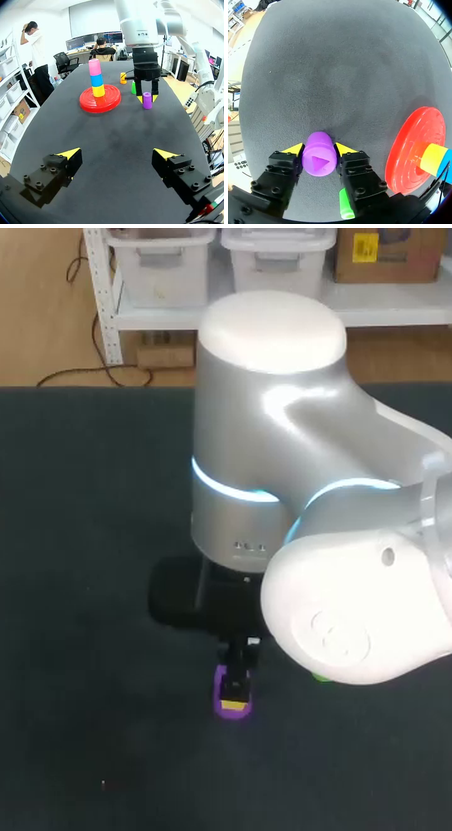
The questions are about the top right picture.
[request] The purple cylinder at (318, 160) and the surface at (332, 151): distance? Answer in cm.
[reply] 1.4 cm
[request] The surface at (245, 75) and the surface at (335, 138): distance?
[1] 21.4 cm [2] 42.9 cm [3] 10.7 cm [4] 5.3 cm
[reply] 1
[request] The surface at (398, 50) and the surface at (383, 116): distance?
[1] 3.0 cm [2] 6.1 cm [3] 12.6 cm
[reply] 3
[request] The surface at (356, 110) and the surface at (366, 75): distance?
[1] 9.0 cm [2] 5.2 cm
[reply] 2
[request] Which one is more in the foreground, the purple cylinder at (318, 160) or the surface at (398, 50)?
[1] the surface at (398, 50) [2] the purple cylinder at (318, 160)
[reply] 2
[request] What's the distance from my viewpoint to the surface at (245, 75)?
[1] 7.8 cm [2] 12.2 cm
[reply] 2
